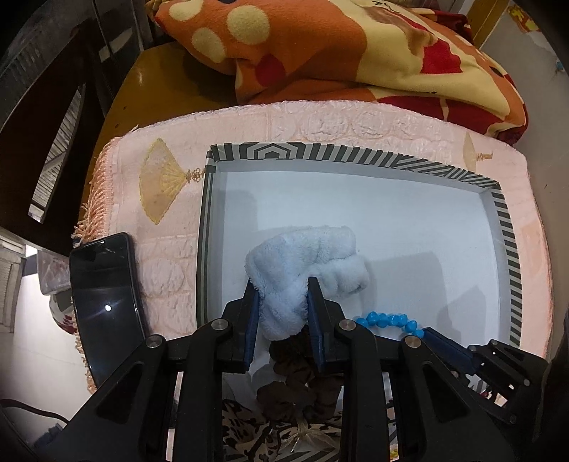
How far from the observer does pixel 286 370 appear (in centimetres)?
11.6

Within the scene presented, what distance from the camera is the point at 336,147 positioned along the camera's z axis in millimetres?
145

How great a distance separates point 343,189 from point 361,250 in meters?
0.051

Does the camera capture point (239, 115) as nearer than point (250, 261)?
No

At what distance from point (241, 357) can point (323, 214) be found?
0.121 m

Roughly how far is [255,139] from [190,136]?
5.4cm

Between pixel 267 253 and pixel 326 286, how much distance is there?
3.9 centimetres

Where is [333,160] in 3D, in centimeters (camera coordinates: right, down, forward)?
(3.9, -5.5, 15.8)

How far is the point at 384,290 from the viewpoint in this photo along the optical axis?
0.152 m

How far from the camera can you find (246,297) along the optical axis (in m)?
0.096

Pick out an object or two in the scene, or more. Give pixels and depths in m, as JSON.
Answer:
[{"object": "pink mat", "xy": [320, 120], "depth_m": 0.168}, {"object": "pale-blue fluffy scrunchie", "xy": [305, 256], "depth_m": 0.114}]

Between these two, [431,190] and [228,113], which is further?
[431,190]

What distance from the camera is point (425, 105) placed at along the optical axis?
199mm

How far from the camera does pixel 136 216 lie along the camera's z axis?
0.487 ft

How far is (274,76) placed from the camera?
0.153m

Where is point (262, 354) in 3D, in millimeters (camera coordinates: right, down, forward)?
(-13, 82, 131)

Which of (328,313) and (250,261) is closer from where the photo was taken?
(328,313)

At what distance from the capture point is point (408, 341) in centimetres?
6.4
